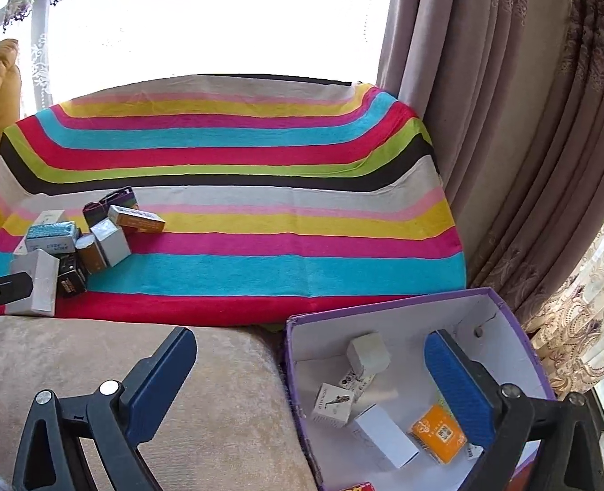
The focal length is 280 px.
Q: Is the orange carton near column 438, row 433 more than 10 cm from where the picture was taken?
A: Yes
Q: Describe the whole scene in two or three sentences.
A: A brightly striped cloth is draped behind a beige padded surface, with a cluster of small cartons on the left. At the lower right, an open white bin with purple edges holds several more small boxes. Dark gripper fingers with blue pads reach in from the bottom, and a bright window and mauve-brown curtains are in the background.
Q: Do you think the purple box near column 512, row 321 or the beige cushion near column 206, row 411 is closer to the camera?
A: The beige cushion
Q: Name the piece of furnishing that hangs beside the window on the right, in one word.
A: Curtain
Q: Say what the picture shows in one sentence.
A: The picture shows robot grippers in front of a striped cloth, with small cartons piled on the left and more inside an open purple-edged bin on the right.
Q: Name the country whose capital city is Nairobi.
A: Kenya
